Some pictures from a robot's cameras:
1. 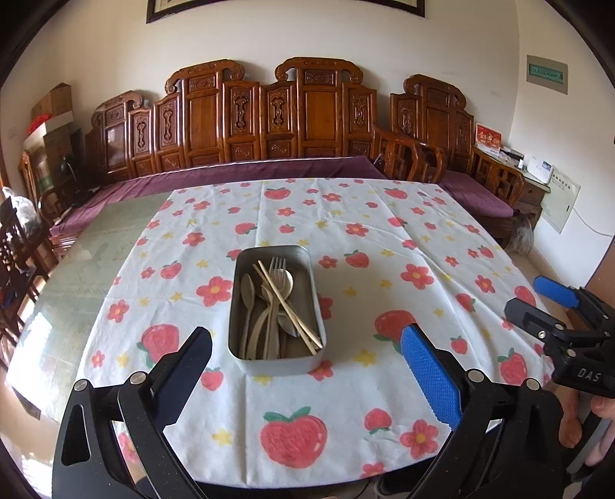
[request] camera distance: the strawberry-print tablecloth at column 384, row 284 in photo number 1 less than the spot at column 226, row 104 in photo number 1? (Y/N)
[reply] Y
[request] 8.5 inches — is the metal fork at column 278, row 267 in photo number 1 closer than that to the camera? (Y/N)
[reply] N
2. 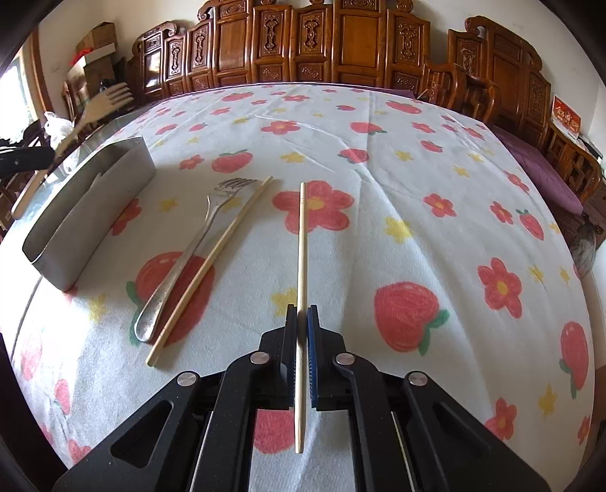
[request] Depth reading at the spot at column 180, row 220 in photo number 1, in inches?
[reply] 22.5
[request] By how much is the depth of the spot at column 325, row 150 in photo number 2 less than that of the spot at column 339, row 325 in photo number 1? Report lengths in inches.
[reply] 3.9
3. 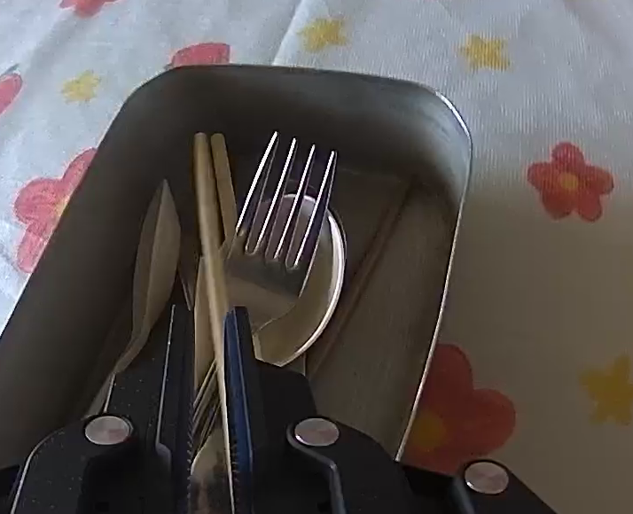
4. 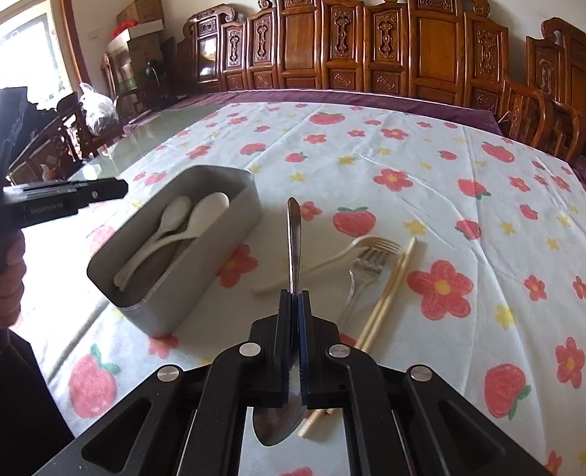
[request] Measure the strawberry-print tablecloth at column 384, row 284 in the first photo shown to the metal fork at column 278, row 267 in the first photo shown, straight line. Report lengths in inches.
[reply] 7.7
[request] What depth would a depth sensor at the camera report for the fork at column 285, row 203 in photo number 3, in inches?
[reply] 7.1
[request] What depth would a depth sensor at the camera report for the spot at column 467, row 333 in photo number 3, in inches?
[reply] 7.2
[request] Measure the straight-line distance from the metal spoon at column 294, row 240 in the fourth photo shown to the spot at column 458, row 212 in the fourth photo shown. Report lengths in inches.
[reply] 9.7
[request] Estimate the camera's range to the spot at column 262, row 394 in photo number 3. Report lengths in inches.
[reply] 3.6
